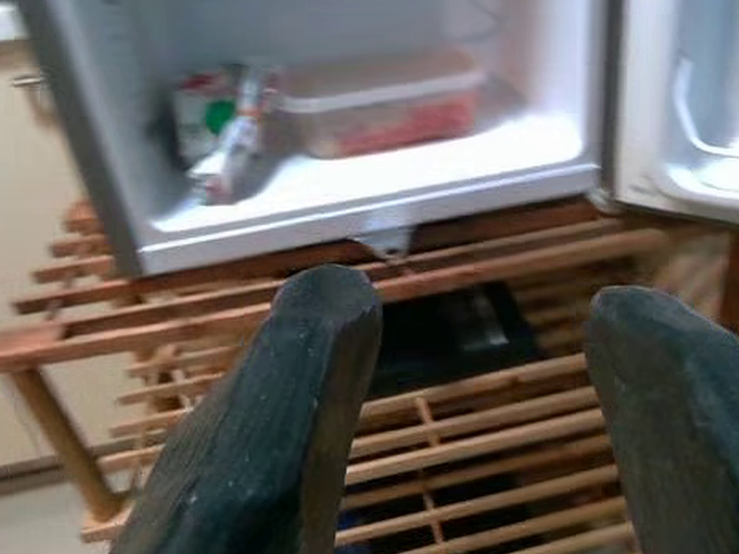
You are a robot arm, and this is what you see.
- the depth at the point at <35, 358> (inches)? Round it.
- 19 in
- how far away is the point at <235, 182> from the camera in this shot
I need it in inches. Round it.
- 21 in
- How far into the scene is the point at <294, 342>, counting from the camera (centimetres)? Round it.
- 7 cm
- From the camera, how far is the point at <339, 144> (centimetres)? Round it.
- 59 cm
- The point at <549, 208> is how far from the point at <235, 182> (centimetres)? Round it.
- 27 cm
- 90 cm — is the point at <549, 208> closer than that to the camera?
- yes
